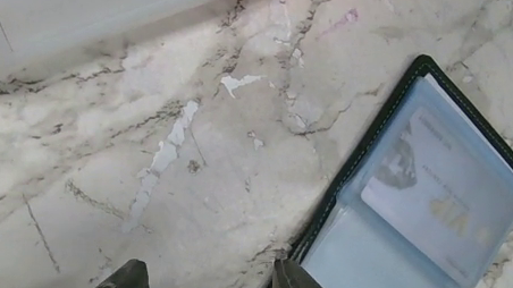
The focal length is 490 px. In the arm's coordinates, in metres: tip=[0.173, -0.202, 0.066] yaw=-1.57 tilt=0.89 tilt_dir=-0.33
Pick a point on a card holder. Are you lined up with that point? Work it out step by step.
Card holder: at (367, 247)
Going straight down, the gripper lands at: (165, 249)
Gap right in the picture ≈ 0.095 m
Gap up in the picture ≈ -0.004 m
Picture right, in the arm's axes = (cos(yaw), sin(yaw)) = (cos(-1.57), sin(-1.57)) = (0.001, -1.000)
Picture up, in the arm's axes = (-sin(yaw), cos(yaw)) = (1.000, 0.001)
Move = gap right * picture right + gap up * picture up = 0.095 * (0.001, -1.000) + (-0.004) * (1.000, 0.001) = (-0.004, -0.095) m
Goal = tip + move = (0.173, -0.202) + (-0.004, -0.095) = (0.169, -0.297) m
Distance to move = sqrt((-0.004)^2 + (-0.095)^2) = 0.095 m
Lined up (within 0.02 m)? 0.095 >= 0.02, so no
